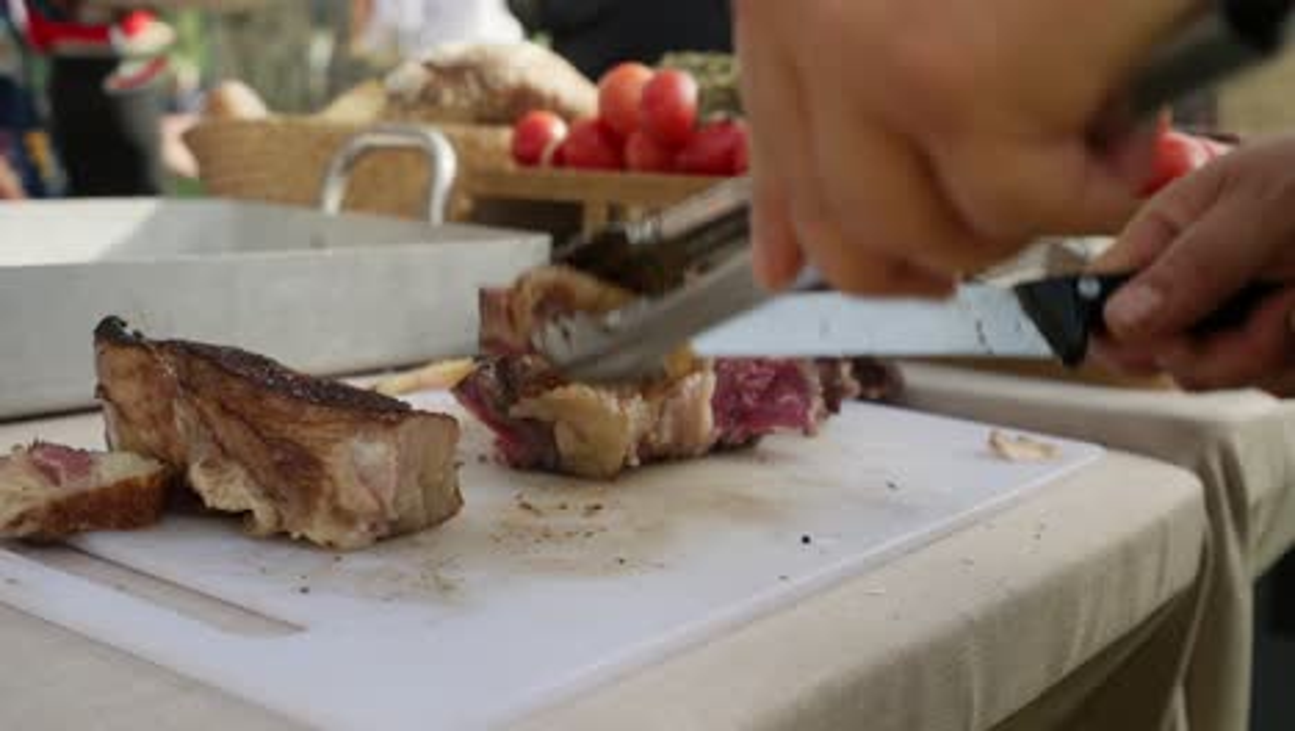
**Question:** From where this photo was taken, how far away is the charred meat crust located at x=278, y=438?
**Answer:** About 0.826 m.

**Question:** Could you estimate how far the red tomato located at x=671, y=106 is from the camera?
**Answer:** The camera is 1.352 m from the red tomato located at x=671, y=106.

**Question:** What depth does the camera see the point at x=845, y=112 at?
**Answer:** 0.641 m from the camera.

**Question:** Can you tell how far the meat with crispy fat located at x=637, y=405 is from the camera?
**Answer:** Looks like 0.928 m.

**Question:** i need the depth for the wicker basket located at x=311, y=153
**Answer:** 1.390 m, roughly.

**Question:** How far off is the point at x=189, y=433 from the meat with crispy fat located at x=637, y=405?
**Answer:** That's roughly 0.195 m.

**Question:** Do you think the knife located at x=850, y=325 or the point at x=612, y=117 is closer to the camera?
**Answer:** The closer one is the knife located at x=850, y=325.

